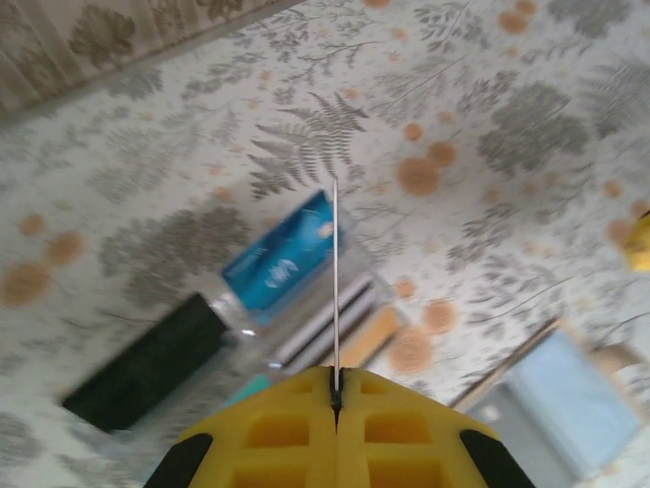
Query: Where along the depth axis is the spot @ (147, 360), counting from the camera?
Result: about 215 millimeters
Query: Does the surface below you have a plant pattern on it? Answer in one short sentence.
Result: Yes, it is printed with leaves and ferns.
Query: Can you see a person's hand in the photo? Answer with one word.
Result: No
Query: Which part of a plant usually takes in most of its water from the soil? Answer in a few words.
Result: The roots
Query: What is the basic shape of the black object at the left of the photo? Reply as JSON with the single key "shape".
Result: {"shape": "rectangle"}
